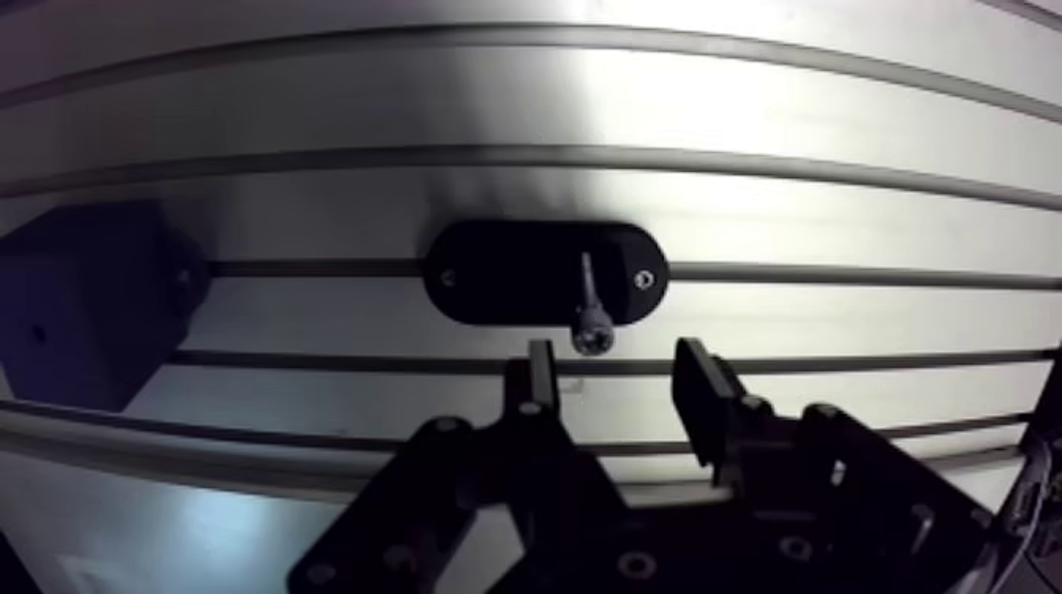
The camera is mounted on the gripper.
* **the black oval holder plate at (503,264) grasp width:** 1.7 inches.
* **length of the black oval holder plate at (503,264):** 4.1 inches.
